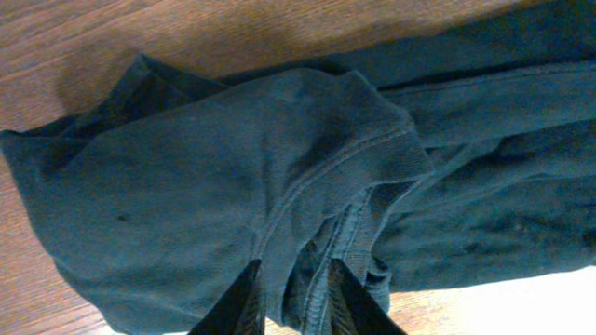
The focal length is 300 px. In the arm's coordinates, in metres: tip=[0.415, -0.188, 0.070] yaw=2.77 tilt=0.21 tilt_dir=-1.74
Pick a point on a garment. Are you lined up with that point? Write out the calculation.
Garment: pixel (394, 156)
Spot straight below the gripper: (300, 227)
Offset right in the image ~ 0.036 m
Offset up in the image ~ 0.032 m
Image right, in the arm's axes = (cos(yaw), sin(yaw)) = (cos(2.77), sin(2.77)) = (-0.932, 0.363)
Image up, in the arm's axes = (-sin(yaw), cos(yaw)) = (-0.363, -0.932)
Move = offset right * image right + offset up * image up = 0.036 * (-0.932, 0.363) + 0.032 * (-0.363, -0.932) = (-0.045, -0.017) m
New position = tip + move = (0.415, -0.188) + (-0.045, -0.017) = (0.370, -0.205) m
Length of the move = sqrt((-0.045)**2 + (-0.017)**2) = 0.048 m
Lined up (within 0.02 m)? 0.048 >= 0.02, so no
